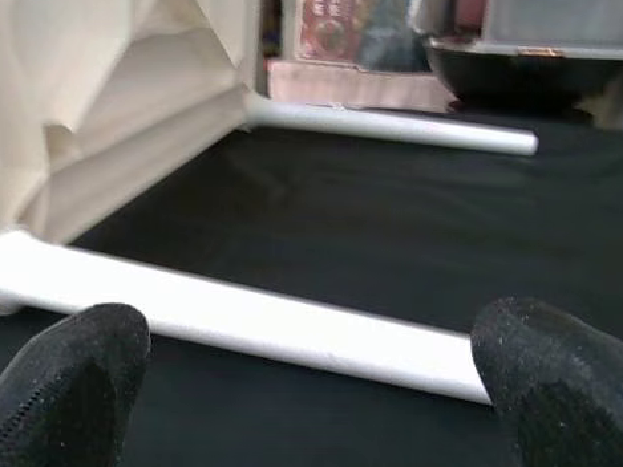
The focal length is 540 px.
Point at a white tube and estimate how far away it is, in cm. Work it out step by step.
Position in the image: (393, 126)
Edges: (247, 110), (537, 141)
Apparent size = √((537 - 247)² + (141 - 110)²) = 292 px
Physical size ≈ 35.1 cm
Distance = focal length × physical size / apparent size = 540 × 35.1 / 292 = 64.9 cm
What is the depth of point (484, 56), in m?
0.843
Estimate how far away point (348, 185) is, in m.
0.543
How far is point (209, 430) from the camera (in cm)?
23.5
